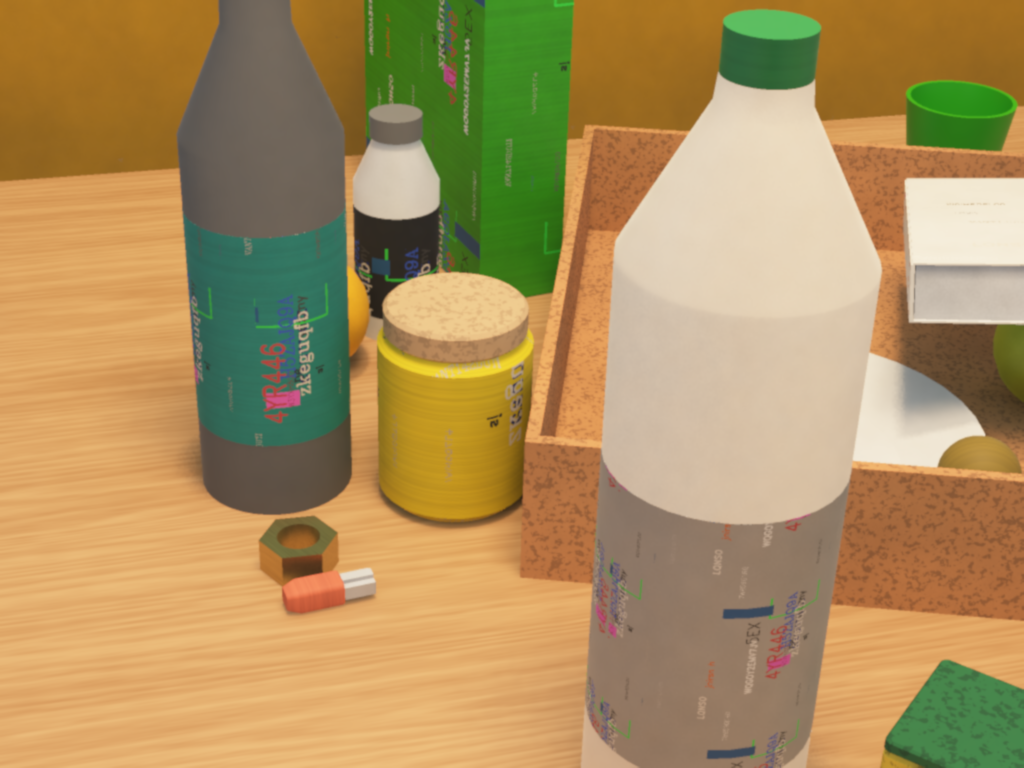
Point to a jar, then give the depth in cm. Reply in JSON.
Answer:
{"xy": [453, 395], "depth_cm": 77.7}

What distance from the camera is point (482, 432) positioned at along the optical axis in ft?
2.59

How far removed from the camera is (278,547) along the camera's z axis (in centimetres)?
76.8

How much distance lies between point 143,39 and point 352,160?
0.18 meters

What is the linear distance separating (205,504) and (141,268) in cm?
27.8

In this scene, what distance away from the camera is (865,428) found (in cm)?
89.6

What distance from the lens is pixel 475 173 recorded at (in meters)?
0.99

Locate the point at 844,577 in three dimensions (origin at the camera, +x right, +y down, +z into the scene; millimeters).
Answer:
(152, 89, 762)

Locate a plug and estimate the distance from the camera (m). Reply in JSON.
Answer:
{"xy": [327, 590], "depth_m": 0.751}

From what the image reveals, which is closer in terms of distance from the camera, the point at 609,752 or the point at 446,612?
the point at 609,752

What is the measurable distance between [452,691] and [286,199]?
0.23m

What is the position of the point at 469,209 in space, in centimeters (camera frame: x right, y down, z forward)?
(-2.6, -10.6, 100.7)

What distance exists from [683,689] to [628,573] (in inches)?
1.85

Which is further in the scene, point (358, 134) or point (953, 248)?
point (358, 134)

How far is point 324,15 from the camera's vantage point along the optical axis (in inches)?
49.41

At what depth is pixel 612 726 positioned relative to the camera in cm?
61.7

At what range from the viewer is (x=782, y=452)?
1.768 ft

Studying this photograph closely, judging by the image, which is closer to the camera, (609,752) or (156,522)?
(609,752)

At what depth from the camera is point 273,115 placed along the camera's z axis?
728 millimetres
